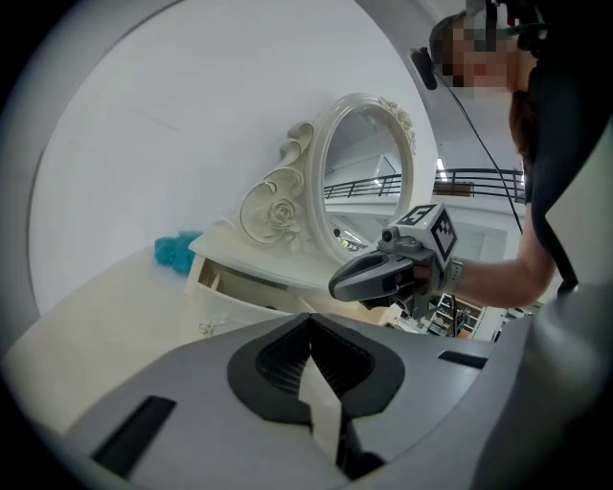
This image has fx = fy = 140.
**How far away does the spot at (x=192, y=216) sit from the point where this was shot? Answer in centimeters.**
Roughly 25.9 centimetres

**Report the depth value at the spot at (x=328, y=122). Answer in centimeters.**
Roughly 30.6 centimetres

**From the camera, how far is the spot at (x=181, y=287)? Answer in centimeters.**
Roughly 21.6 centimetres

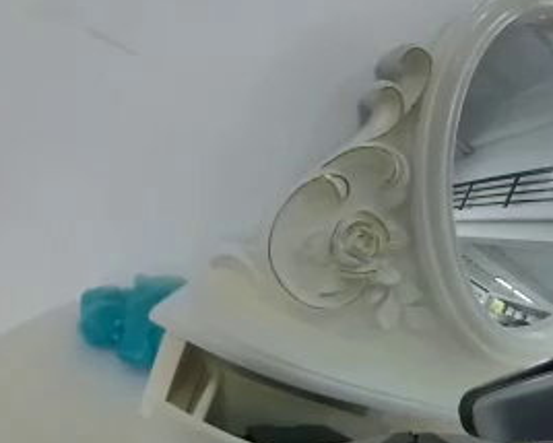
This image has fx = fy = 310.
**How far away does the spot at (x=294, y=312) sit from the point where this was shot? Answer in centimeters.**
Roughly 31.0 centimetres

**Report the depth value at the spot at (x=149, y=91). Answer in centimeters.**
Roughly 34.9 centimetres

**From the camera, how far is the spot at (x=124, y=250)? Answer in centimeters.**
Roughly 33.7 centimetres

